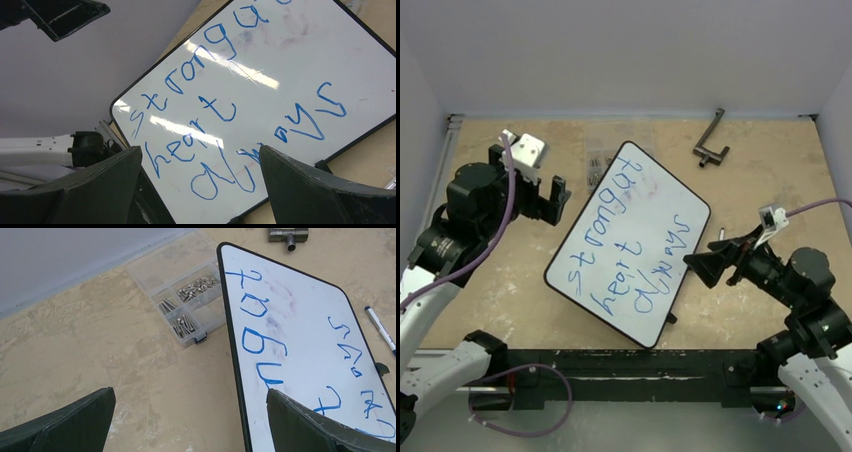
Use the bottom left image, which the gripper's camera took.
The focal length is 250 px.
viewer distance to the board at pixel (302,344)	35.4 centimetres
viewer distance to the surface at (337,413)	31.9 centimetres
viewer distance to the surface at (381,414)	36.4 centimetres
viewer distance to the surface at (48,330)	55.0 centimetres
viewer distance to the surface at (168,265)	60.3 centimetres
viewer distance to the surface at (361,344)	43.3 centimetres
